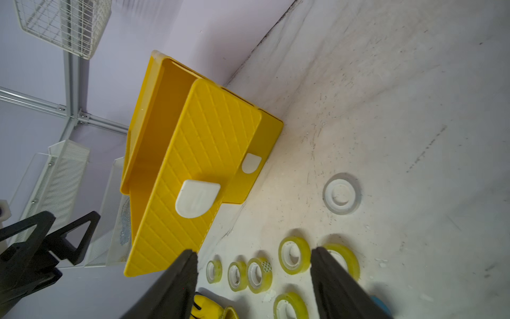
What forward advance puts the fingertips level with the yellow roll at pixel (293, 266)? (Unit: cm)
It's 10.1 cm.

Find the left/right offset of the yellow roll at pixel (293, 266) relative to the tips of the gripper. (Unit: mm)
58 mm to the right.

